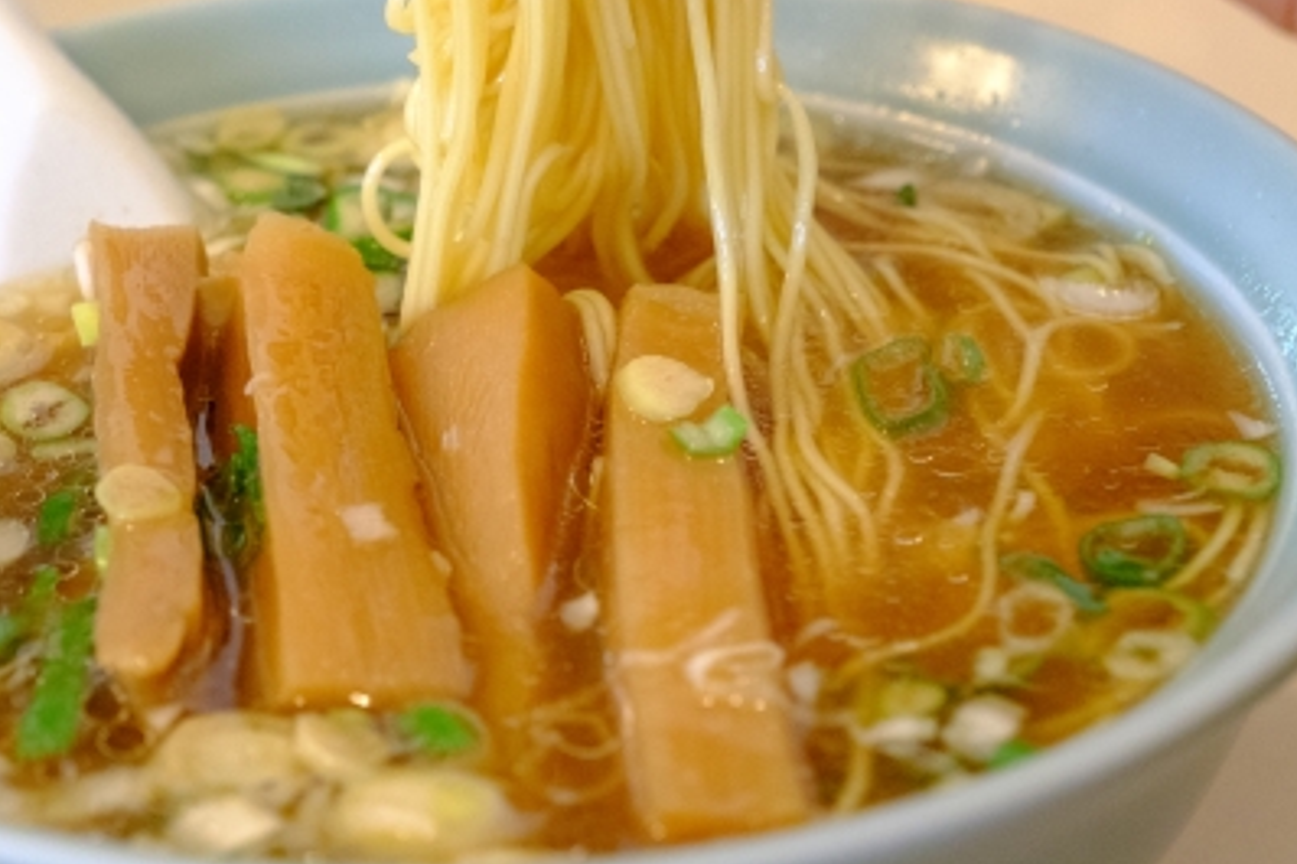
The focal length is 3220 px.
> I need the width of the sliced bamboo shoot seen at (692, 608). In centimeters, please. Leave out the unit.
1.7
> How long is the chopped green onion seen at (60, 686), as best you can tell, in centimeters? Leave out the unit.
1.9
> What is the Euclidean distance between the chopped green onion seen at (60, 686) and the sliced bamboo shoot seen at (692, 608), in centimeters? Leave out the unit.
7.1
